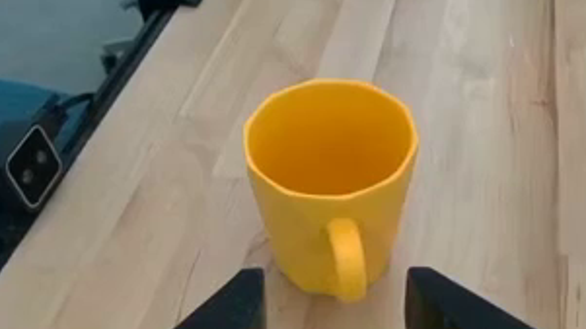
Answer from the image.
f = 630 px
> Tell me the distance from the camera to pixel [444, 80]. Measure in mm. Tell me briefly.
Somewhere near 502 mm.
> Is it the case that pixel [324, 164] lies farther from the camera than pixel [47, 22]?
nope
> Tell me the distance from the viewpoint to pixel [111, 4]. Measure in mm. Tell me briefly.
Depth: 2105 mm.
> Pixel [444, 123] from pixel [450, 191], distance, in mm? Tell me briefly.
roughly 67 mm
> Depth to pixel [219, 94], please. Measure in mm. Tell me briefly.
505 mm, roughly.
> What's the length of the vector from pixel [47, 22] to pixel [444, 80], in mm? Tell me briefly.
Just about 1843 mm.
